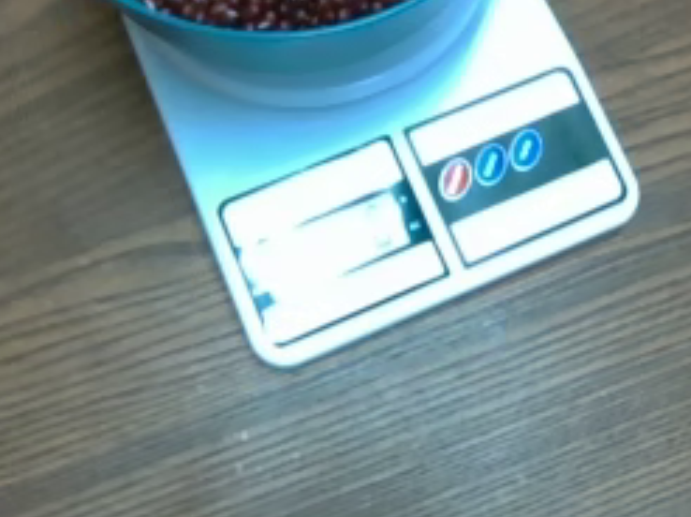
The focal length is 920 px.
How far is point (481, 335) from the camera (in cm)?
33.3
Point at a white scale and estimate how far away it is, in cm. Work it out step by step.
Pixel: (400, 186)
Endpoints: (194, 202), (573, 53)
Apparent size = √((573 − 194)² + (202 − 53)²) = 407 px
Physical size ≈ 15.1 cm
Depth = focal length × physical size ÷ apparent size = 920 × 15.1 ÷ 407 = 34.1 cm
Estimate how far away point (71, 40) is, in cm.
36.8
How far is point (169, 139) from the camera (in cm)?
35.5
